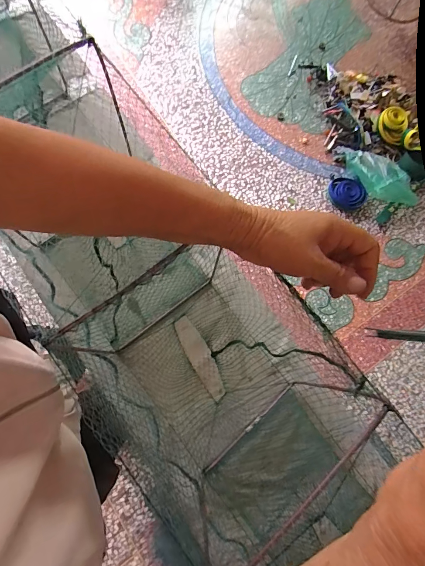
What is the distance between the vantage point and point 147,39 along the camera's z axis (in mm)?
1479

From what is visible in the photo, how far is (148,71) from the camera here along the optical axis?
1.430 metres

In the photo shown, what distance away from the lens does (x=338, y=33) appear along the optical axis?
160.5 cm

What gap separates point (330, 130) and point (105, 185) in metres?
1.513

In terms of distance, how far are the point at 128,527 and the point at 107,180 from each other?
1.213 meters

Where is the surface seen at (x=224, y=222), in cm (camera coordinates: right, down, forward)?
(0.9, -4.6, 24.4)

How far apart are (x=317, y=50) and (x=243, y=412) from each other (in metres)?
1.739

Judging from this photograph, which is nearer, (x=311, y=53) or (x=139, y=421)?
(x=139, y=421)

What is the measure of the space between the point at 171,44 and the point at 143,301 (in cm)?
147.8

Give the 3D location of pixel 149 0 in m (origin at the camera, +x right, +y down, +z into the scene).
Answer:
(-0.297, -1.332, 1.530)

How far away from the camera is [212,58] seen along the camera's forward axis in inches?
59.13

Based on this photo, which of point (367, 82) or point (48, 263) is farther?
point (367, 82)

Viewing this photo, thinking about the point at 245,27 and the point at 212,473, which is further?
the point at 245,27

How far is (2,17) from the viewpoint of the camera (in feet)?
1.979

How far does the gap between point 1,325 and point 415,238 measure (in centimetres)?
152.2

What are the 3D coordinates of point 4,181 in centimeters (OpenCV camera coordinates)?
(-12.1, -5.9, 18.8)

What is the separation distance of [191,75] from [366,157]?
0.850m

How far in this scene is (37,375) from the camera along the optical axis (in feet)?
0.855

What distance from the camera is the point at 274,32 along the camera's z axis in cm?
156.4

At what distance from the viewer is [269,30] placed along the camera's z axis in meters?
1.561

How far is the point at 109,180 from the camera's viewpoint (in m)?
0.211
